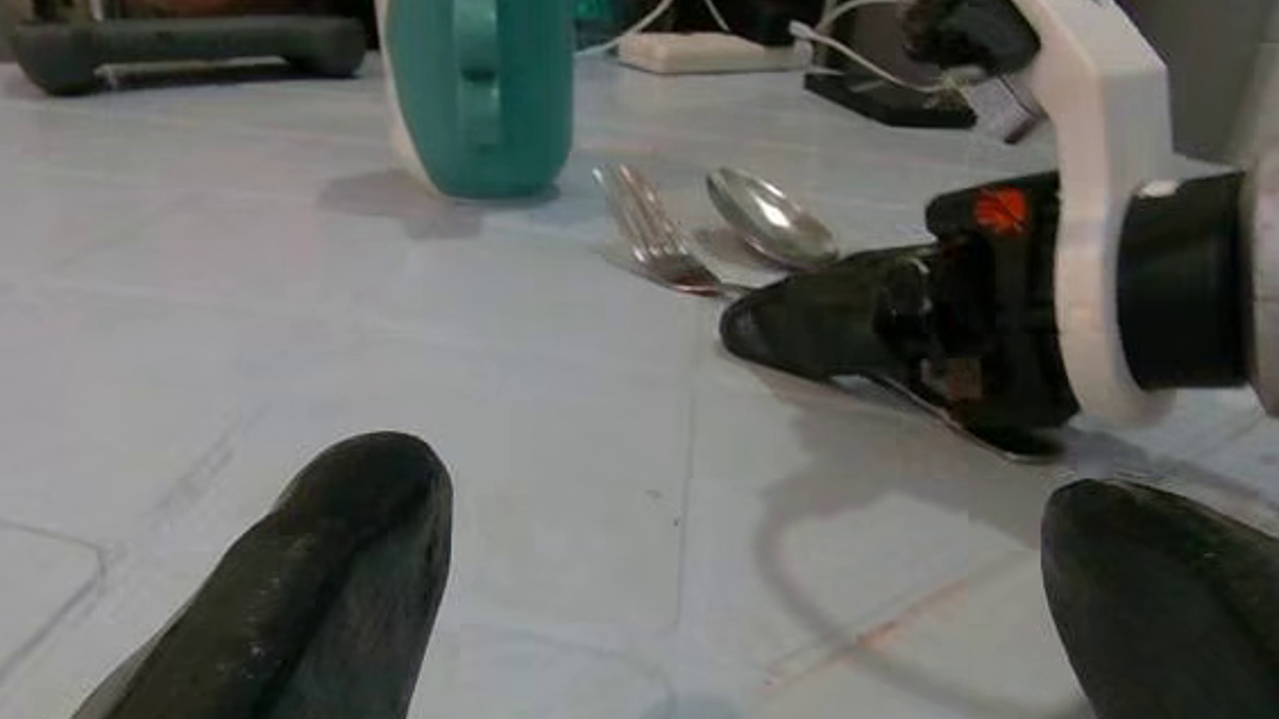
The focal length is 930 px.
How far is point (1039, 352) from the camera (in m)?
0.214
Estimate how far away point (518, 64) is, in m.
0.349
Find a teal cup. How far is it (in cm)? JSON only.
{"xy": [475, 21], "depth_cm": 33.0}
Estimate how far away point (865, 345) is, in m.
0.238
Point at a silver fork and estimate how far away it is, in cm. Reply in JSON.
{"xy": [665, 255], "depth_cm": 32.9}
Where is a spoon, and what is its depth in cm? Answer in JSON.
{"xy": [776, 227], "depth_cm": 34.6}
